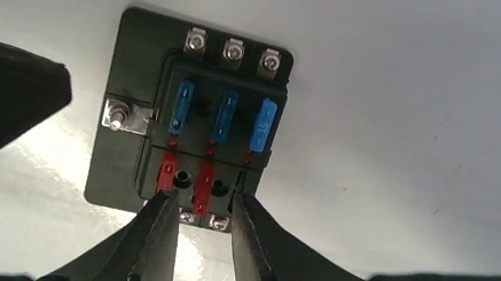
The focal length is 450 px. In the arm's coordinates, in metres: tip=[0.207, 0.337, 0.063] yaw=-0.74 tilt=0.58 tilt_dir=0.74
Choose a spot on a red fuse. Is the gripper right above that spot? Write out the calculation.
Red fuse: pixel (203, 186)
Where the gripper would land: (194, 166)
Error right in the picture: about 0.003 m
Error up in the picture: about -0.008 m
Picture right, in the arm's axes = (cos(yaw), sin(yaw)) = (cos(-0.74), sin(-0.74)) = (0.738, -0.674)
Picture up, in the arm's axes = (-sin(yaw), cos(yaw)) = (0.674, 0.738)
Move = error right * picture right + error up * picture up = 0.003 * (0.738, -0.674) + (-0.008) * (0.674, 0.738) = (-0.003, -0.008) m
New position = tip + move = (0.207, 0.337) + (-0.003, -0.008) = (0.204, 0.329) m
Distance to move = sqrt((-0.003)^2 + (-0.008)^2) = 0.009 m
Lined up (within 0.02 m)? 0.009 < 0.02, so yes
